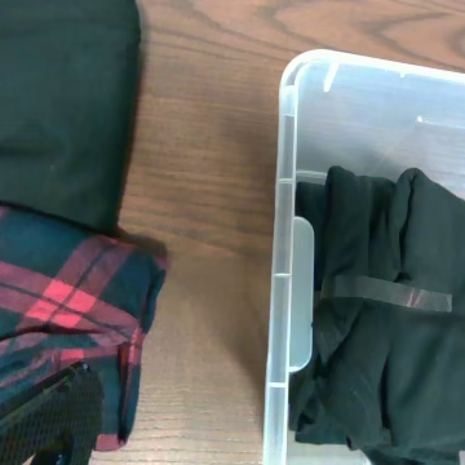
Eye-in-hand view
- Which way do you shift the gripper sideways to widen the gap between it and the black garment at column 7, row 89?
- right
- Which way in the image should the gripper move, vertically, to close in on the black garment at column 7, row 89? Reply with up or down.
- up
